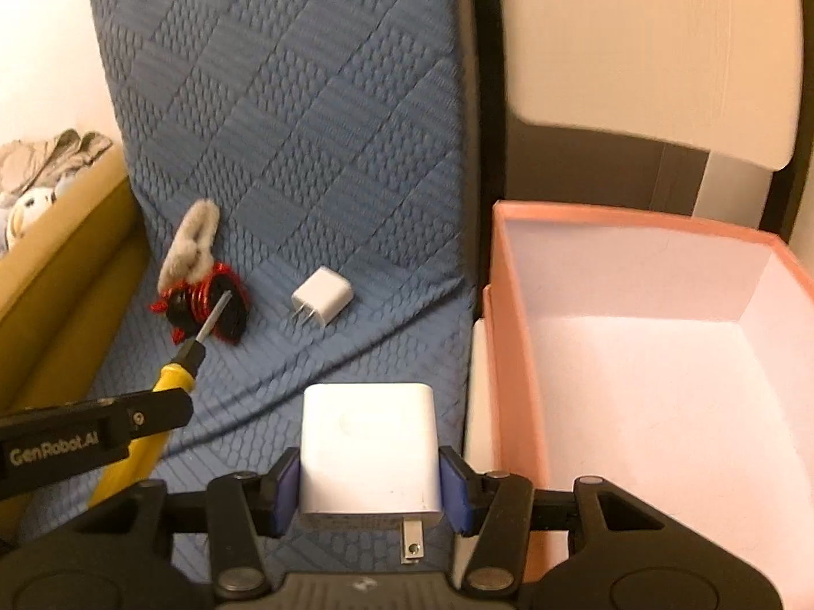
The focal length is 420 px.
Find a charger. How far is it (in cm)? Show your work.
Pixel: (369, 453)
Endpoints: (370, 383), (370, 530)
Apparent size = 530 − 383 = 147 px
Actual size ≈ 4.9 cm
Distance = focal length × actual size ÷ apparent size = 420 × 4.9 ÷ 147 = 14.0 cm
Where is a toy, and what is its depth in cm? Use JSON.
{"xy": [205, 298], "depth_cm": 36.7}
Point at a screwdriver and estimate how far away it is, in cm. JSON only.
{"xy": [177, 373], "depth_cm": 19.1}
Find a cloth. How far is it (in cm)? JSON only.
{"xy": [303, 144], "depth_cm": 34.8}
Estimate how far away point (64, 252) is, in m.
0.325
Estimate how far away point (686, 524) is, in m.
0.222
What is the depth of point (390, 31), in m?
0.261
